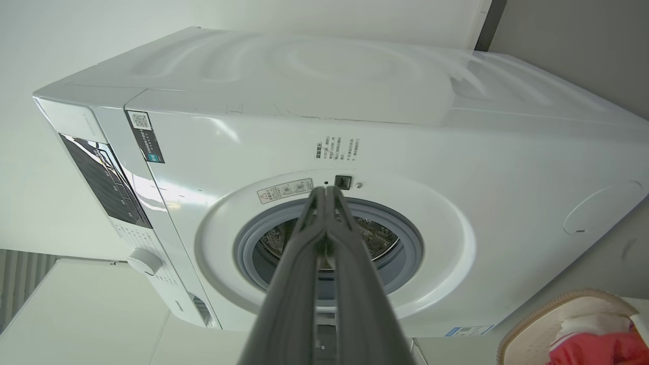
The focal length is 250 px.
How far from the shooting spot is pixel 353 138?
276mm

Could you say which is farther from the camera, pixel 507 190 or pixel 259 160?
pixel 507 190

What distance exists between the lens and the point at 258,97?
0.966 ft

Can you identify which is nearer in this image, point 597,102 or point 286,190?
point 286,190

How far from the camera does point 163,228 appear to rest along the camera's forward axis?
0.377m

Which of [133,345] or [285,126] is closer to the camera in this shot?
[285,126]

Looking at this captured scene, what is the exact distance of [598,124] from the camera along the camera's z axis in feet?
1.043

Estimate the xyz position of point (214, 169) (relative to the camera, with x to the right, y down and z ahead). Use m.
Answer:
(-0.131, -0.012, 0.303)

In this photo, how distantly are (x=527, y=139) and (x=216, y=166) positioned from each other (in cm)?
36.3

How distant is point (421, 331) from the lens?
63.1 centimetres

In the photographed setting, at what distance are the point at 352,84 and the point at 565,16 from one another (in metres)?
0.550

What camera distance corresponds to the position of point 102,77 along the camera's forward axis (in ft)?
0.998

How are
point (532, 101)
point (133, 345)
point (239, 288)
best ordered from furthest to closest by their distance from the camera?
point (133, 345)
point (239, 288)
point (532, 101)

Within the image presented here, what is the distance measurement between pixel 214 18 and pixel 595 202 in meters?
0.929

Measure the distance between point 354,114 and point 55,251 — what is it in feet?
6.230

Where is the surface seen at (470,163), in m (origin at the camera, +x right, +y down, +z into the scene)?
(0.177, -0.019, 0.297)

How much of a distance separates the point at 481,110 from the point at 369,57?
278 mm

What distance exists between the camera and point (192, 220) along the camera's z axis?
1.187 feet

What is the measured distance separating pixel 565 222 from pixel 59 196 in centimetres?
167.5

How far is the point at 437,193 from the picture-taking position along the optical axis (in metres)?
0.327

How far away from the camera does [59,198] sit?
3.487ft

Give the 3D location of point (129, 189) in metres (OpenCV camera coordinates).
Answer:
(-0.258, 0.014, 0.329)

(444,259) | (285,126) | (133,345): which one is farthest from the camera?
(133,345)
